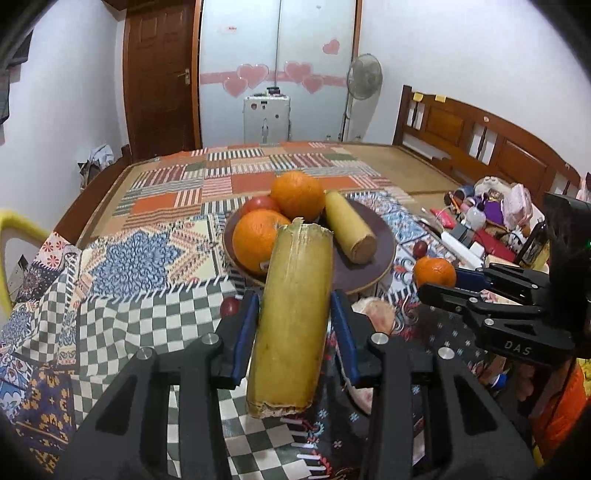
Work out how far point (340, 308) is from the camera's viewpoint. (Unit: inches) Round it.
Looks like 4 inches.
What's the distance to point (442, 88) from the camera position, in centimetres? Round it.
Point (442, 88) sits about 102 centimetres away.
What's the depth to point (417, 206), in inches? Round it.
Its depth is about 31 inches.
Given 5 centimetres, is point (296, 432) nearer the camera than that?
Nope.
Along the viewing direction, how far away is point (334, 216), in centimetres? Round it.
About 26 centimetres.
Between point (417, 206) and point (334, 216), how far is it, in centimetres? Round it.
It's about 68 centimetres.
